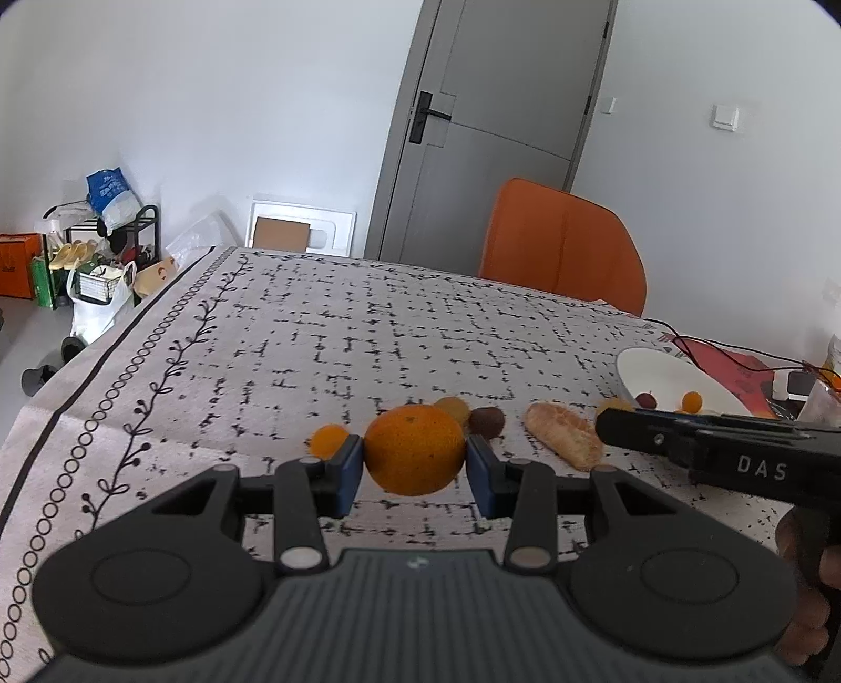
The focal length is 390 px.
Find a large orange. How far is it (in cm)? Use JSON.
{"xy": [413, 448], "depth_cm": 13.8}
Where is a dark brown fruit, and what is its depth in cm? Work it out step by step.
Pixel: (487, 422)
Edge pixels: (470, 415), (503, 429)
Apparent span = sqrt((503 - 470)^2 + (429 - 415)^2) = 36 px
True span: about 2.4 cm
Distance = focal length * true span / apparent span = 390 * 2.4 / 36 = 26.0 cm
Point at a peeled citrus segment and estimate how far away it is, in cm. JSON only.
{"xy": [565, 441], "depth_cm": 26.1}
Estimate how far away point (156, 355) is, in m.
0.249
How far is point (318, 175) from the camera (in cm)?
150.4
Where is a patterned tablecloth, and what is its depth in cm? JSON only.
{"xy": [315, 337], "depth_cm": 32.0}
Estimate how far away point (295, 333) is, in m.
0.318
